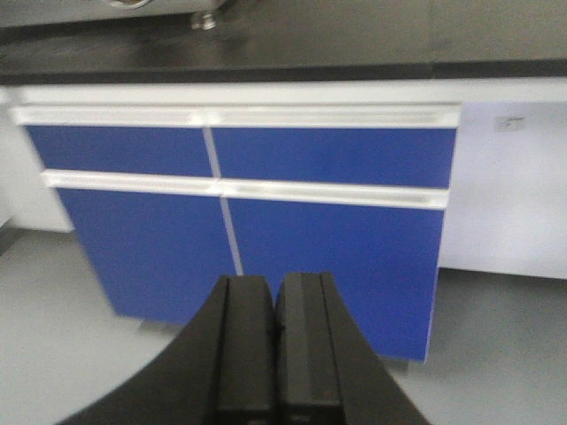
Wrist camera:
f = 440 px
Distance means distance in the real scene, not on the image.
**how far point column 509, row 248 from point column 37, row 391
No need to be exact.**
127 cm

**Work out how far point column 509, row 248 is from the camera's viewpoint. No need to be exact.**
114 cm

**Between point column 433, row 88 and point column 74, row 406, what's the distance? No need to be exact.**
109 cm

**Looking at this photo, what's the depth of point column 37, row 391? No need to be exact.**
112 cm

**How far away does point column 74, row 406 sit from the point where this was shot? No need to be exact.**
108 cm

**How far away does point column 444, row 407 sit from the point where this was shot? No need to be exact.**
96 cm

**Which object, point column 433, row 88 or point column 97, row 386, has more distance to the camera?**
Point column 97, row 386

